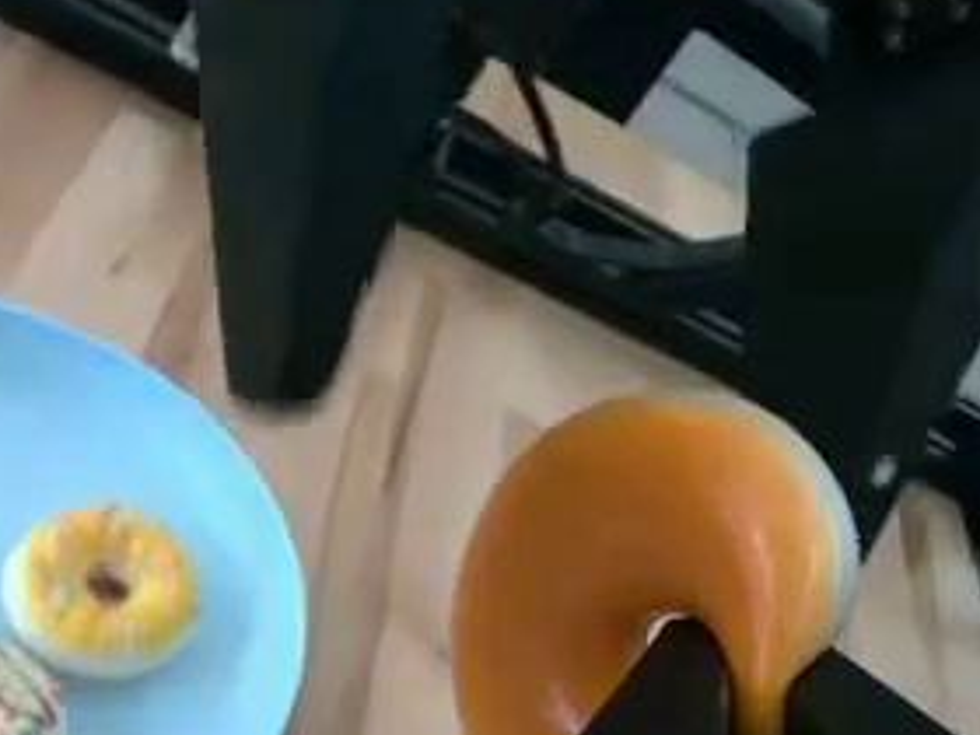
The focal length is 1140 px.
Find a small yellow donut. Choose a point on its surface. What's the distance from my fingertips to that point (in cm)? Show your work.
Where the fingertips would meet: at (762, 679), depth ≈ 11.0 cm
Small yellow donut: at (99, 572), depth ≈ 30.3 cm
Forward = object depth - fingertip depth = 30.3 - 11.0 = 19.3 cm
Right of the fingertips ≈ -16.0 cm
Down from the fingertips ≈ 0.5 cm
Distance = sqrt(forward^2 + right^2 + down^2) = sqrt(19.3^2 + (-16.0)^2 + 0.5^2) = 25.1 cm
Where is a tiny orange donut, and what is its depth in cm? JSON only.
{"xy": [666, 516], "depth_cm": 10.7}
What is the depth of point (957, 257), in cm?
12.6
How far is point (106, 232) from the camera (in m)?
0.394
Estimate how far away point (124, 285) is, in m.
0.385
